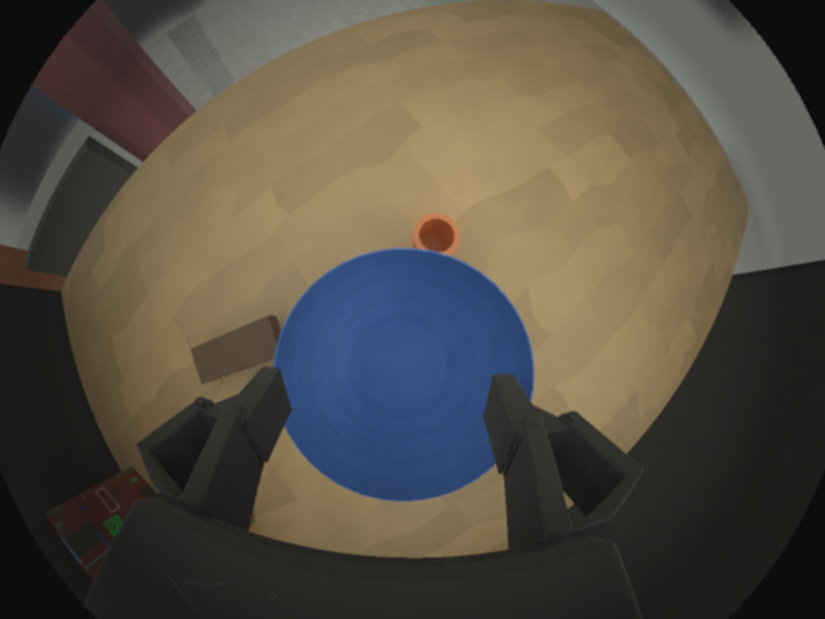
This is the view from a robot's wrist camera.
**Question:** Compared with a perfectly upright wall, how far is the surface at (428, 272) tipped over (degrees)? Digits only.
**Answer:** 22

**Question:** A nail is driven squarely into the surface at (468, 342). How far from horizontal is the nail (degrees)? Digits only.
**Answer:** 40

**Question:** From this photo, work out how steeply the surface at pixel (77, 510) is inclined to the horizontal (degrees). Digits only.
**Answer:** 90

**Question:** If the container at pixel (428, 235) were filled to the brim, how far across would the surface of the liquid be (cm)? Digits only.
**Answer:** 2.7

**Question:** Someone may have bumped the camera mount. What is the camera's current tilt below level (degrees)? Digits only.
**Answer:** 86

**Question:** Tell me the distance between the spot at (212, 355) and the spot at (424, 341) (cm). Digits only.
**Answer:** 19.9

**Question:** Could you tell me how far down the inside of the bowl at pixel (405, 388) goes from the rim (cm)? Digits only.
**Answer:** 7.7

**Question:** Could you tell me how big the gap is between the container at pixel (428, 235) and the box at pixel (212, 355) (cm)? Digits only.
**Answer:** 13.5

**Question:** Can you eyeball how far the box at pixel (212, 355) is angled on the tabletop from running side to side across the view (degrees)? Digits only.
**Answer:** 20

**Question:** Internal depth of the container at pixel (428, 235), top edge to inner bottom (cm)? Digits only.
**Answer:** 3.5

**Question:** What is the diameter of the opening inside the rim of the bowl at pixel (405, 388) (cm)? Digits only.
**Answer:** 15.9

